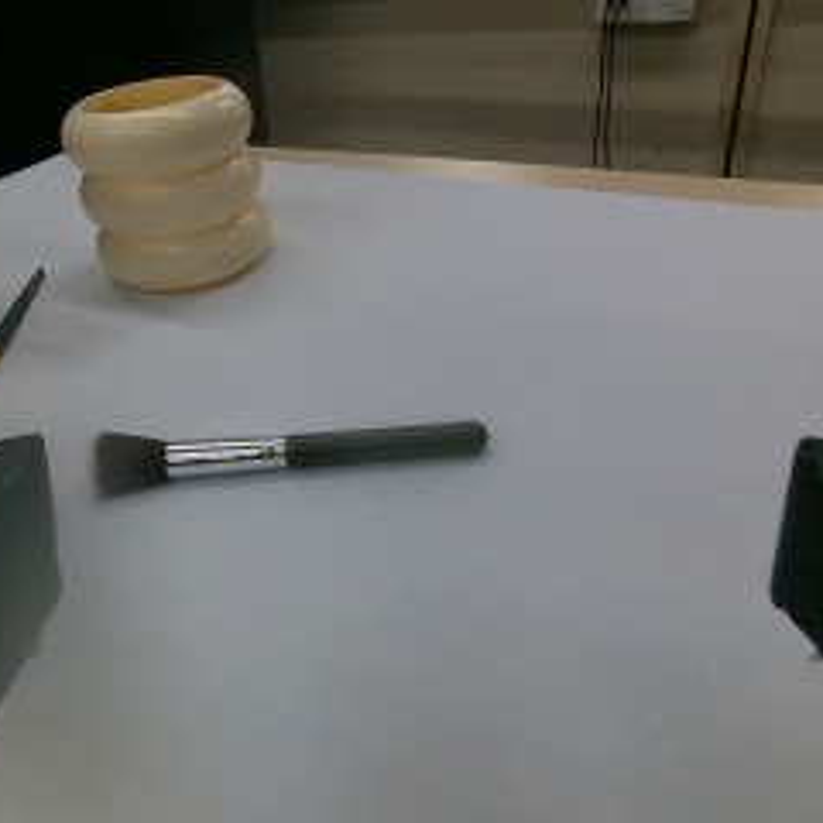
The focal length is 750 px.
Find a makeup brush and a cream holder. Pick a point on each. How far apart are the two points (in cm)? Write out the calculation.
Makeup brush: pixel (135, 461), depth ≈ 28.1 cm
Cream holder: pixel (152, 132), depth ≈ 36.7 cm
Offset across the image ≈ 15.7 cm
Depth offset = 36.7 - 28.1 = 8.6 cm
Straight-line distance = sqrt(offset across the image^2 + depth offset^2) = sqrt(15.7^2 + 8.6^2) = 17.9 cm
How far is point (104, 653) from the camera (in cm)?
22.0
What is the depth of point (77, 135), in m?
0.380
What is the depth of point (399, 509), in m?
0.255
